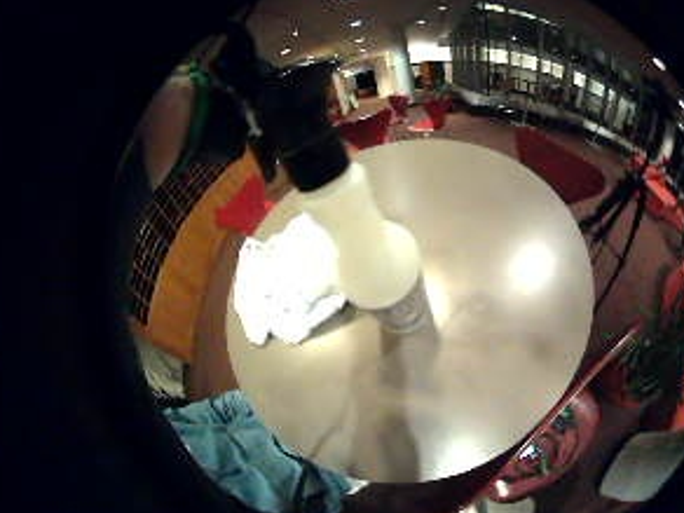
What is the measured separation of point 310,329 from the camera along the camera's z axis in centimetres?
30.8

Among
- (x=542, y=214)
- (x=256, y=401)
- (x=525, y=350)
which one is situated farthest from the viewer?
(x=256, y=401)

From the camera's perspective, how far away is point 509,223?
0.210m

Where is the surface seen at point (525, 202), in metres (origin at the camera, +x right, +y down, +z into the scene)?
(0.323, -0.107, 0.200)

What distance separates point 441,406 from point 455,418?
25 millimetres

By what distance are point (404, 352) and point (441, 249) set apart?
0.175m

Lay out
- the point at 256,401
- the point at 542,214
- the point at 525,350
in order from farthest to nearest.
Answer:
1. the point at 256,401
2. the point at 542,214
3. the point at 525,350

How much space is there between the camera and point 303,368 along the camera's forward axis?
0.283m

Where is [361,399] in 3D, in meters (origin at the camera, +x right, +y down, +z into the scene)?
(0.018, 0.206, 0.208)

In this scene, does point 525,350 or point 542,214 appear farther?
point 542,214

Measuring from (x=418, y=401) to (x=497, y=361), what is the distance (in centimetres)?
11.7

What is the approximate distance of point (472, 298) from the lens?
0.656ft

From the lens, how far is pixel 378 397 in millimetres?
200

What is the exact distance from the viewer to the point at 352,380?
0.756 ft

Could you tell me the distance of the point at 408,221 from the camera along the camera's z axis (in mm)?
331

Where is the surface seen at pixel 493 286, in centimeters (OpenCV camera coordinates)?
(21.0, 4.3, 18.8)

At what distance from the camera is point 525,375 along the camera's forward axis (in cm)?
10.6

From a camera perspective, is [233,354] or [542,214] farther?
[233,354]

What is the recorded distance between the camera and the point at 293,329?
0.305 m

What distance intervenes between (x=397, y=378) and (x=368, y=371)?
0.043 m

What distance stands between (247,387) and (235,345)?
0.120m

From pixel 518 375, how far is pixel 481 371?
52mm

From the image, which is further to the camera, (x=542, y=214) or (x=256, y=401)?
(x=256, y=401)
